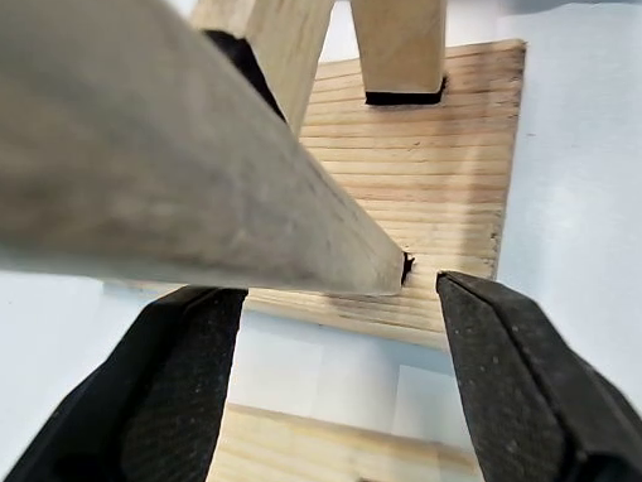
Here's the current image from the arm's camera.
Input: Does the spot at pixel (270, 430) lie farther from the camera than the spot at pixel (416, 116)?
Output: No
Input: depth check: the spot at pixel (585, 239) beyond the spot at pixel (434, 466)?
Output: Yes
Input: How far away does the spot at pixel (495, 304) sit from the point where this was shot?
Output: 7.0 cm
